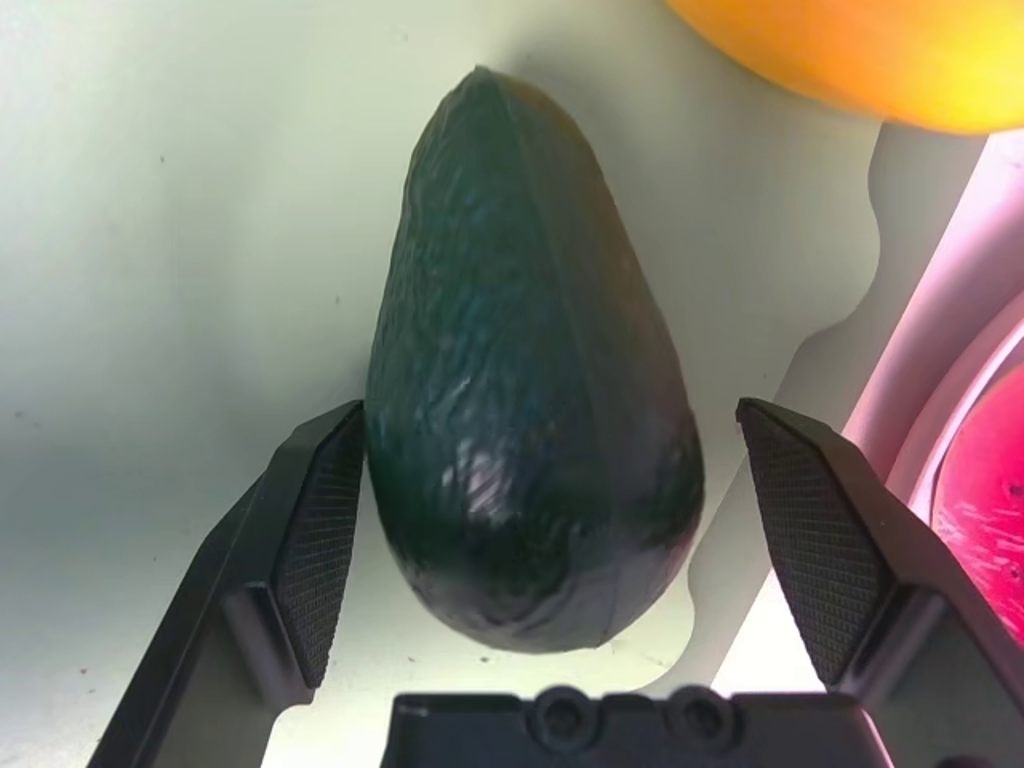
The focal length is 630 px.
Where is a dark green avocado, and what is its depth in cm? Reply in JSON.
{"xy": [535, 447], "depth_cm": 8.7}
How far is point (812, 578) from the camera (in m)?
0.10
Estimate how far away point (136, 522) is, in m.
0.14
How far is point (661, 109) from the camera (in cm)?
14.0
